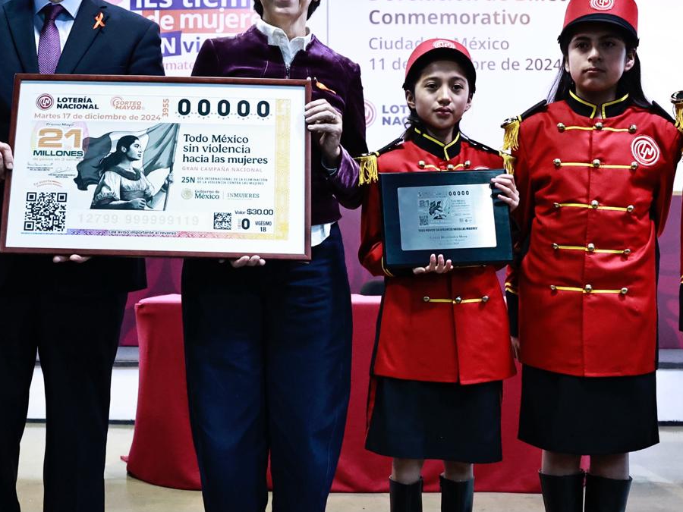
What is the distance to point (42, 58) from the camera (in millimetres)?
2164

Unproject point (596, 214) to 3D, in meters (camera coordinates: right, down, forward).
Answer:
(0.63, -0.10, 2.23)

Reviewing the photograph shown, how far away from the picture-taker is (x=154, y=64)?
2.26 meters

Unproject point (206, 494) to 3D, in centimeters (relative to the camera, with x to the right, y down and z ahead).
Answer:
(-35, 62, 217)

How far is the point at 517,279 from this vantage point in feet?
7.79

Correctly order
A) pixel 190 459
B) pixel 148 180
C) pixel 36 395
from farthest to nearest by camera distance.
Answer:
pixel 36 395 → pixel 190 459 → pixel 148 180

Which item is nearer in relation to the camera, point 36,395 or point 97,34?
point 97,34

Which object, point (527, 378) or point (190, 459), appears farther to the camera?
point (190, 459)

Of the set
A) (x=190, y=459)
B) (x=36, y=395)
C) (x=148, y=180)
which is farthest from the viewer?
(x=36, y=395)

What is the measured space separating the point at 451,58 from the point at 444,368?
0.81 m

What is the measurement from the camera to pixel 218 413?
2.13 meters

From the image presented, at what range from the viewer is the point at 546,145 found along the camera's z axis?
230cm

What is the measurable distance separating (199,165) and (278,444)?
0.74 meters

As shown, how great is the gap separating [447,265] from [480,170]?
26 cm

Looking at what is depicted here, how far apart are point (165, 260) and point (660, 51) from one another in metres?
3.54

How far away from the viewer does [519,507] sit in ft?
11.6

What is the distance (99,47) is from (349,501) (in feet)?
7.21

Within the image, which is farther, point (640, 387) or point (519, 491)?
point (519, 491)

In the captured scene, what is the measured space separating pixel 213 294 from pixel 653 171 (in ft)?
3.82

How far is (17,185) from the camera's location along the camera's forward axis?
195 centimetres

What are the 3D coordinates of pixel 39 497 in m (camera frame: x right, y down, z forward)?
(-1.31, 1.05, 3.53)

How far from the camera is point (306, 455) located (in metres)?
2.15

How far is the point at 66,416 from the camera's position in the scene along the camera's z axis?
83.2 inches
